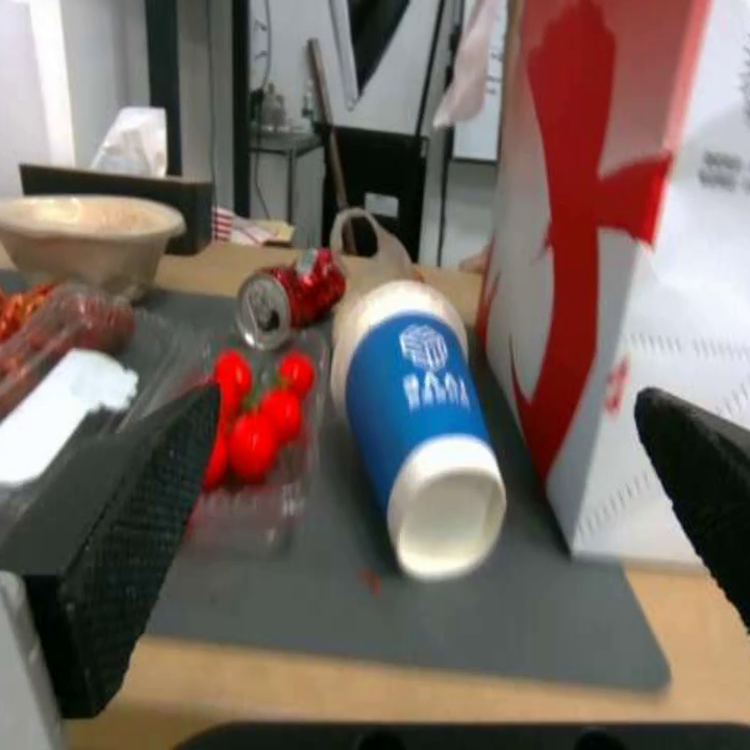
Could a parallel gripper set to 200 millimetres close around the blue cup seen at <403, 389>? Yes
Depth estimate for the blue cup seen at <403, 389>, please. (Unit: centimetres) About 26.2 centimetres
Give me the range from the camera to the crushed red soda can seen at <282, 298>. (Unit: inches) About 17.9 inches
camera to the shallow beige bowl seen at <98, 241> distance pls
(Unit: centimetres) About 45.7 centimetres
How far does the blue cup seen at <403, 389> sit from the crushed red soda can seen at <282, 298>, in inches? About 8.9 inches
